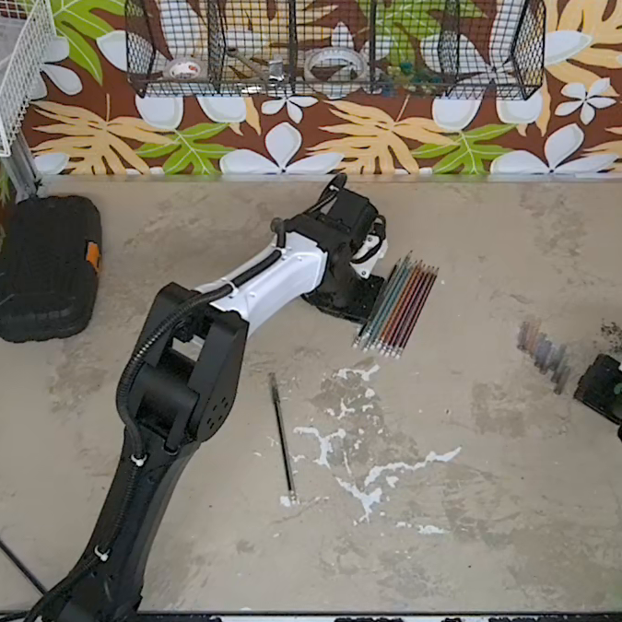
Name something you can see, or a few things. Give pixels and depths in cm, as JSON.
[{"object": "black plastic tool case", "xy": [46, 274], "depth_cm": 101.9}]
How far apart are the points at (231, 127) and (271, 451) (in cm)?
56.9
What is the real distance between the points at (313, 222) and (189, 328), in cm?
22.6
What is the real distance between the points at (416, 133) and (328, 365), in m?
0.45
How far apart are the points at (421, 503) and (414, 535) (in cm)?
4.2
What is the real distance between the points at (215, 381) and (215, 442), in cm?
8.8
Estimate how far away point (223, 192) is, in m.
1.23
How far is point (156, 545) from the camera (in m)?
0.83
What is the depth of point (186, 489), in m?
0.88
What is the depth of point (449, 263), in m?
1.11
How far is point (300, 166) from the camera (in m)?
1.26
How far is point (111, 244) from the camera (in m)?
1.14
